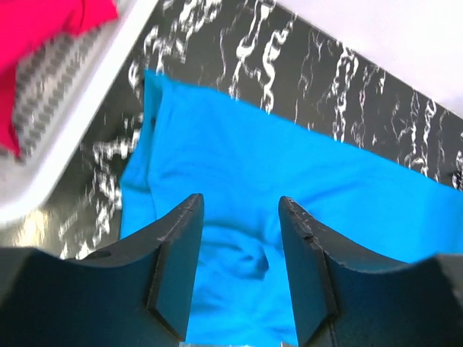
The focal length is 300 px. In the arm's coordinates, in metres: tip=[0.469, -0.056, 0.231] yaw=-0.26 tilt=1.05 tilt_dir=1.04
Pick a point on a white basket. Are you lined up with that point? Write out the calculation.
White basket: pixel (65, 81)
Spot straight below the gripper: (163, 203)
Error right in the picture ≈ -0.109 m
Error up in the picture ≈ 0.126 m
Picture right, in the arm's axes = (cos(yaw), sin(yaw)) = (cos(-0.26), sin(-0.26)) = (0.966, -0.257)
Picture up, in the arm's axes = (-sin(yaw), cos(yaw)) = (0.257, 0.966)
Move = error right × picture right + error up × picture up = -0.109 × (0.966, -0.257) + 0.126 × (0.257, 0.966) = (-0.073, 0.150) m
Target = tip + move = (0.469, -0.056) + (-0.073, 0.150) = (0.396, 0.094) m
Distance to move = √((-0.073)² + 0.150²) = 0.167 m
Lined up (within 0.02 m)? 0.167 ≥ 0.02, so no
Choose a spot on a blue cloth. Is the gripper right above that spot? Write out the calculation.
Blue cloth: pixel (212, 144)
Spot straight below the gripper: (163, 203)
Error right in the picture ≈ 0.056 m
Error up in the picture ≈ 0.075 m
Picture right, in the arm's axes = (cos(yaw), sin(yaw)) = (cos(-0.26), sin(-0.26)) = (0.966, -0.257)
Picture up, in the arm's axes = (-sin(yaw), cos(yaw)) = (0.257, 0.966)
Move = error right × picture right + error up × picture up = 0.056 × (0.966, -0.257) + 0.075 × (0.257, 0.966) = (0.073, 0.058) m
Target = tip + move = (0.469, -0.056) + (0.073, 0.058) = (0.542, 0.002) m
Distance to move = √(0.073² + 0.058²) = 0.093 m
Lined up (within 0.02 m)? 0.093 ≥ 0.02, so no
